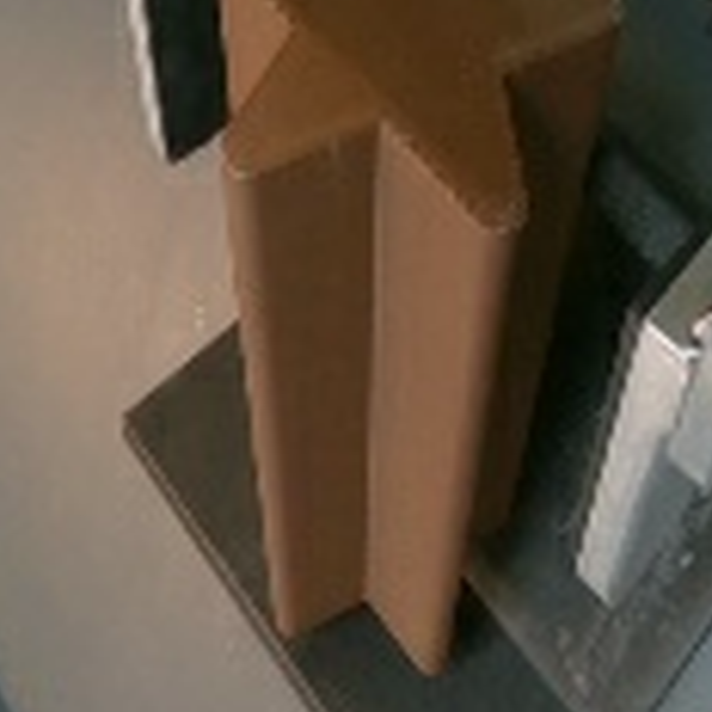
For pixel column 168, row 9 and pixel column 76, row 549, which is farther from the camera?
Pixel column 76, row 549 is the more distant one.
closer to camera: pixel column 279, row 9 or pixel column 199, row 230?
Pixel column 279, row 9, by the look of it.
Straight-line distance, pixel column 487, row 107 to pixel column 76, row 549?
Approximately 8.4 in.
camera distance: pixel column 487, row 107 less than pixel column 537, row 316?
yep
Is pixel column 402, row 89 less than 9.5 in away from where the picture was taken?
yep
